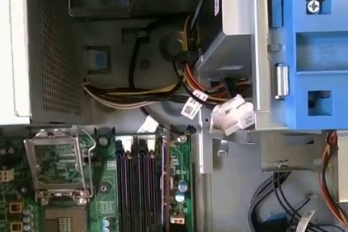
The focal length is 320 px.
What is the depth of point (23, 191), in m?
0.30
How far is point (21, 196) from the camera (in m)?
0.30
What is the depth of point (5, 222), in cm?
29.9
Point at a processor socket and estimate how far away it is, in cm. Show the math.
Pixel: (62, 223)
Endpoints: (43, 228), (87, 228)
Apparent span = 87 - 43 = 44 px
Physical span ≈ 4.1 cm
Depth = focal length × physical span / apparent span = 320 × 4.1 / 44 = 29.8 cm
